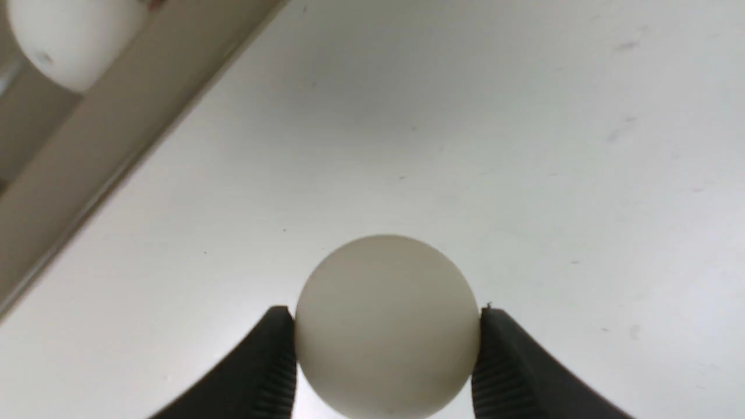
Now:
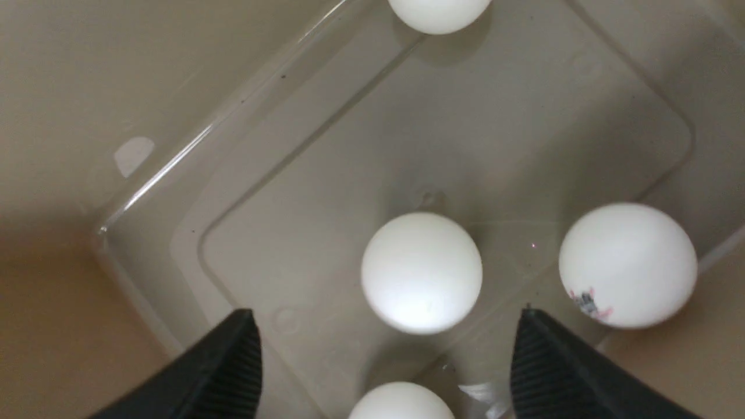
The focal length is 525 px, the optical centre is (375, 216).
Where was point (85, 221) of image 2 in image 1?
out of view
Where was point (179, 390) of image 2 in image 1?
on the gripper
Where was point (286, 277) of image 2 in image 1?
out of view
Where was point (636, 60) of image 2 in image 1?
out of view
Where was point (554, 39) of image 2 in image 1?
out of view
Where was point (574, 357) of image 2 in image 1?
on the gripper
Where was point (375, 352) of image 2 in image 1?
out of view
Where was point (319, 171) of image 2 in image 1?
out of view
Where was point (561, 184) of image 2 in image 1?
out of view
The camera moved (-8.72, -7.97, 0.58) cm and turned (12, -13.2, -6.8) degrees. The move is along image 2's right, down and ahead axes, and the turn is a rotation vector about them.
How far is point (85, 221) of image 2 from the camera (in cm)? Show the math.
In image 1: out of view, so can't triangulate
Depth by eye ≈ 21.5 cm
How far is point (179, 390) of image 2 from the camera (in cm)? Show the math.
In image 1: it moves with the camera, so can't triangulate
Depth by eye ≈ 8.2 cm
